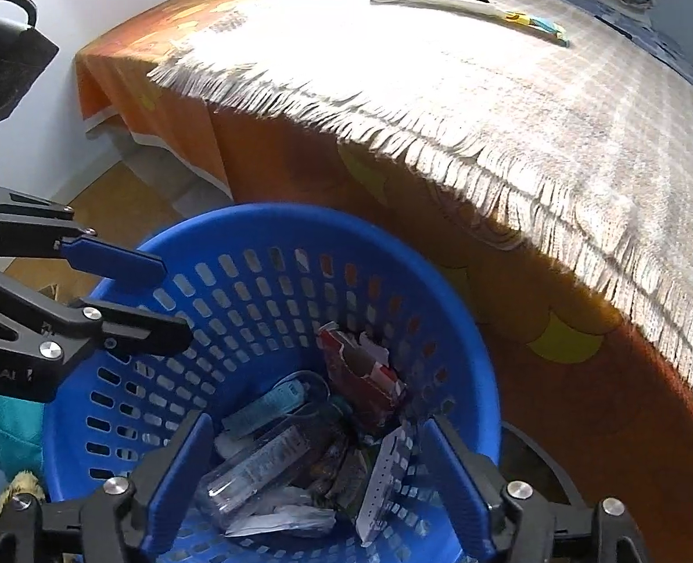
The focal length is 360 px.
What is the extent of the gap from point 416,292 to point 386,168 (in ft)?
0.224

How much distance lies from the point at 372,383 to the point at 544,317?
0.529ft

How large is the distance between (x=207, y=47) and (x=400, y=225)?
237mm

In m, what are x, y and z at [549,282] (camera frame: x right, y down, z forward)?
(0.086, -0.002, 0.134)

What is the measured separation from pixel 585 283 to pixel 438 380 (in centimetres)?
10.5

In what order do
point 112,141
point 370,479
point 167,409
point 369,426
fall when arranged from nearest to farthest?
point 370,479, point 167,409, point 369,426, point 112,141

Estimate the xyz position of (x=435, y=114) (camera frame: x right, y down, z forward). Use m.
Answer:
(0.048, -0.088, 0.169)

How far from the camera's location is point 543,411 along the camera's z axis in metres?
0.186

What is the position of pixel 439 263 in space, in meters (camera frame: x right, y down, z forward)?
(0.049, -0.010, 0.185)

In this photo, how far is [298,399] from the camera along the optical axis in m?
0.379

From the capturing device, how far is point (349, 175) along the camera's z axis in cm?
18.3

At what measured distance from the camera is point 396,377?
27.3cm

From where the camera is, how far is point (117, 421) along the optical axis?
0.204 metres

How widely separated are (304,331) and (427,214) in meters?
0.194

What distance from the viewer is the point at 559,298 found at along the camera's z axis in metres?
0.135

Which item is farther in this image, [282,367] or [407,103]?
[282,367]

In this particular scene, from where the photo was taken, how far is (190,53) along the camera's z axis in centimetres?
24.7

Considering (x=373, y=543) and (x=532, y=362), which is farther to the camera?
(x=373, y=543)

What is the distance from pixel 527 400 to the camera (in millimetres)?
195

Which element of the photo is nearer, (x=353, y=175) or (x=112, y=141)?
(x=353, y=175)

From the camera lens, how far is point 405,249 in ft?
0.616

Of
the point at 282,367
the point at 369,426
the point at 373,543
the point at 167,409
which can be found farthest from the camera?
the point at 282,367

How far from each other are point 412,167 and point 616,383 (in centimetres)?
13.7
